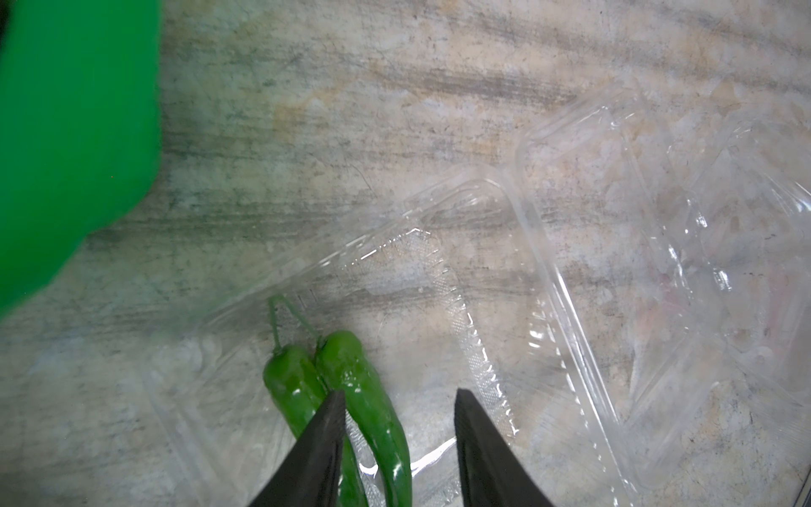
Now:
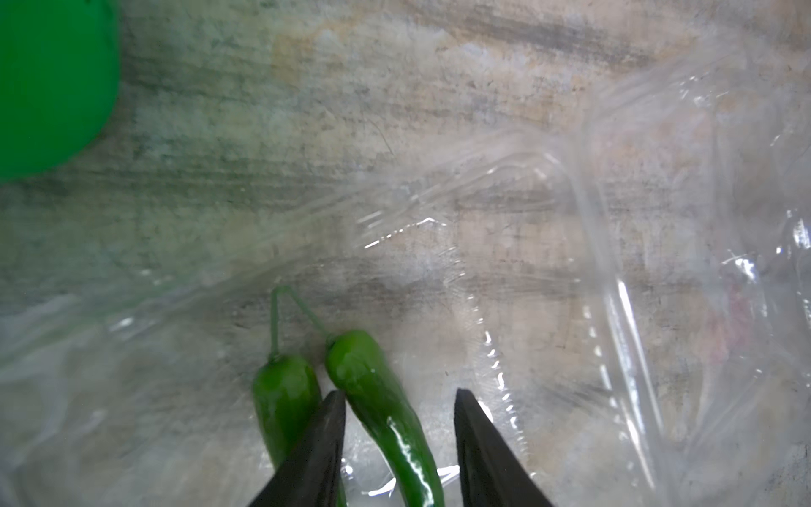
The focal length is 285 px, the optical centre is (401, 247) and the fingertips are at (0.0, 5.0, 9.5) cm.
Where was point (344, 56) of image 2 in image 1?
[329, 118]
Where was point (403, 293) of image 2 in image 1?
[386, 300]
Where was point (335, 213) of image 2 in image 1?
[327, 240]
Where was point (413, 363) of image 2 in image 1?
[398, 358]
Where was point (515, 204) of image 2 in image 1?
[474, 222]
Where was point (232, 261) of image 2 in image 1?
[248, 282]
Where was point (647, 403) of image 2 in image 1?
[597, 383]
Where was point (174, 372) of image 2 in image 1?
[206, 375]
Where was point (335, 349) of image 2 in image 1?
[326, 349]
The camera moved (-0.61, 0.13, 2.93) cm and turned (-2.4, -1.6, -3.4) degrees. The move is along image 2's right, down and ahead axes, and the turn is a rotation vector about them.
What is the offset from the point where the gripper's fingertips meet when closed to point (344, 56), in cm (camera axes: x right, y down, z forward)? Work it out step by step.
Match in image 1: (329, 118)
Lens distortion: small
Corrected for the turn = (329, 118) rotated by (2.4, 1.6, 3.4) degrees = (344, 100)
Parallax in y = 100 − 56 = 44 px
Pixels from centre = 100 − 247 = -147 px
Depth = (focal length × move down − pixels from centre × move ahead) ÷ parallax = (285 × 0.13 − (-147) × 2.93) ÷ 44 = (37.05 − (-430.71)) ÷ 44 = 467.76 ÷ 44 = 10.6 cm
Right of the camera ≈ -2.1 cm
Down from the camera ≈ -6.6 cm
From the fingertips = (right, down, depth) − fingertips = (-2.1, -6.6, 10.6) − (0.0, 5.0, 9.5) = (-2.1, -11.6, 1.1) cm
Between the fingers? no
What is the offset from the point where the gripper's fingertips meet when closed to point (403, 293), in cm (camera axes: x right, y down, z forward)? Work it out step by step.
Match in image 1: (386, 300)
Lens distortion: small
Corrected for the turn = (386, 300) rotated by (2.4, 1.6, 3.4) degrees = (391, 287)
Parallax in x = 391 − 403 = -12 px
Pixels from centre = 391 − 401 = -10 px
Depth = (focal length × move right − pixels from centre × move ahead) ÷ parallax = (285 × (-0.61) − (-10) × 2.93) ÷ (-12) = (-173.85 − (-29.3)) ÷ (-12) = -144.55 ÷ (-12) = 12.0 cm
Right of the camera ≈ 0.1 cm
Down from the camera ≈ 1.8 cm
From the fingertips = (right, down, depth) − fingertips = (0.1, 1.8, 12.0) − (0.0, 5.0, 9.5) = (0.1, -3.2, 2.5) cm
Between the fingers? no
